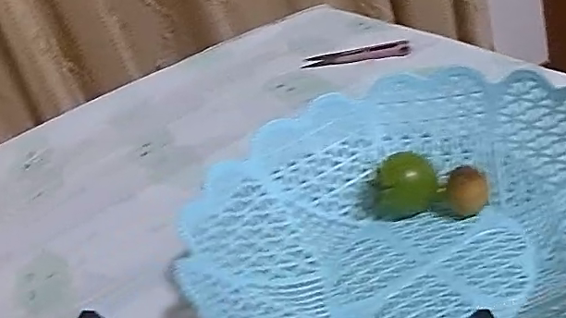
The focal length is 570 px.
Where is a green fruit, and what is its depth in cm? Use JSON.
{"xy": [407, 187], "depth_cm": 28.7}
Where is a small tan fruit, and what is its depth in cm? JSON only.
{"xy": [463, 182], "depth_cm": 28.0}
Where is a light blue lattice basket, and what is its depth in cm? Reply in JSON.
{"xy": [289, 270], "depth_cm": 28.3}
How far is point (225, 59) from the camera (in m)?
0.60
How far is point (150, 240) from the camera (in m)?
0.36
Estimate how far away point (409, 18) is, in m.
1.14
